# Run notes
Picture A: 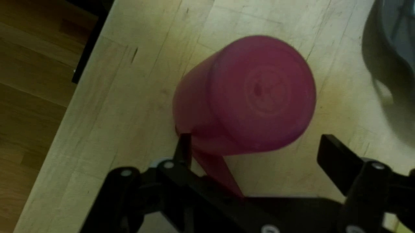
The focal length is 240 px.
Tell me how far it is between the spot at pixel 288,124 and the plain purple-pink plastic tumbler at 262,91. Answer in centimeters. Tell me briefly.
Roughly 2.2 cm in a straight line.
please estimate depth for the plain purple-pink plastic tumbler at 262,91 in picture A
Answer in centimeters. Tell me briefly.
It's roughly 11.5 cm from the lens.
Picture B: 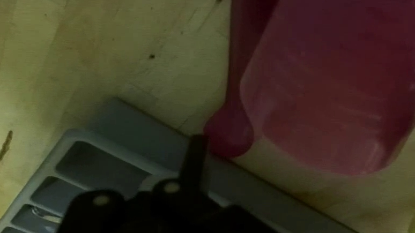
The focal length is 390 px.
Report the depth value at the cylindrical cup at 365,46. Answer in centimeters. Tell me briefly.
Around 12.5 cm.
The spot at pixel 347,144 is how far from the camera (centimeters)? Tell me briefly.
The spot at pixel 347,144 sits about 14.1 cm away.
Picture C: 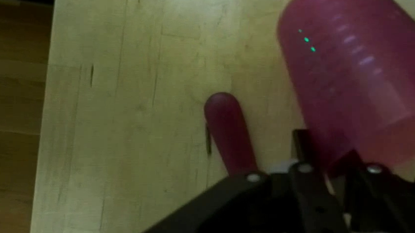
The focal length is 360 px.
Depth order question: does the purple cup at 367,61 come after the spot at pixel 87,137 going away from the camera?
no
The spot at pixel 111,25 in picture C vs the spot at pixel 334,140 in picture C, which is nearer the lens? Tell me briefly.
The closer one is the spot at pixel 334,140 in picture C.
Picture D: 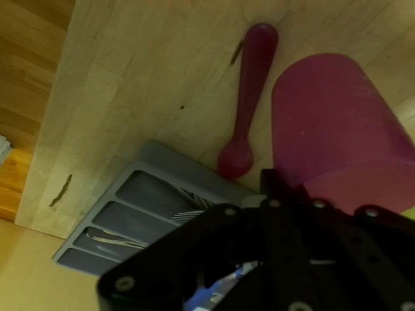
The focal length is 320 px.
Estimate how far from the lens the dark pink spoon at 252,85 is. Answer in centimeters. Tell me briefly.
About 23.1 cm from the camera.
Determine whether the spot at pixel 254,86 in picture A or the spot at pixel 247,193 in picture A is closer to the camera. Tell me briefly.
Pretty sure it's the spot at pixel 254,86 in picture A.
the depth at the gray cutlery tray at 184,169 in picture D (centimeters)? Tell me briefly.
Looks like 27.9 cm.
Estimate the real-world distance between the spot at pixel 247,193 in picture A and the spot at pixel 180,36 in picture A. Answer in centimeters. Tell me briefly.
Looks like 14.1 cm.
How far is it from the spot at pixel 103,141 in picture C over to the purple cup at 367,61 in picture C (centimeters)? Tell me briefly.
Close to 16.3 cm.
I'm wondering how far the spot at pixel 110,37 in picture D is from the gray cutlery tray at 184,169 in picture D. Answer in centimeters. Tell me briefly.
Estimated: 12.0 cm.
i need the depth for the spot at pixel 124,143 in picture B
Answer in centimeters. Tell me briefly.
The spot at pixel 124,143 in picture B sits about 23.2 cm away.
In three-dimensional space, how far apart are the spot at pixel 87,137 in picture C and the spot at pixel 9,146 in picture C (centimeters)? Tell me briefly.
That's roughly 113.1 cm.
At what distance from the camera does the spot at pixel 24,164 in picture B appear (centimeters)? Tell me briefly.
Its depth is about 36.0 cm.
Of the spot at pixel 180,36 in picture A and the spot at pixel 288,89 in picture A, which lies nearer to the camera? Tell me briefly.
That would be the spot at pixel 288,89 in picture A.
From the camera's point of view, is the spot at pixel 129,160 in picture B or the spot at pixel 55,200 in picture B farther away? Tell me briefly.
My answer is the spot at pixel 55,200 in picture B.
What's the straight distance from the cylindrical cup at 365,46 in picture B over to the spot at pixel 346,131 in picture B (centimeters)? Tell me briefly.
Estimated: 3.2 cm.
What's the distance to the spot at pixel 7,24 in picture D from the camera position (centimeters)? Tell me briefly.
Its depth is about 121.4 cm.
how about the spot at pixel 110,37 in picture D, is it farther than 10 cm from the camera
yes
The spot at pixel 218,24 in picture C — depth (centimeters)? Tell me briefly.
I'd estimate 22.0 cm.
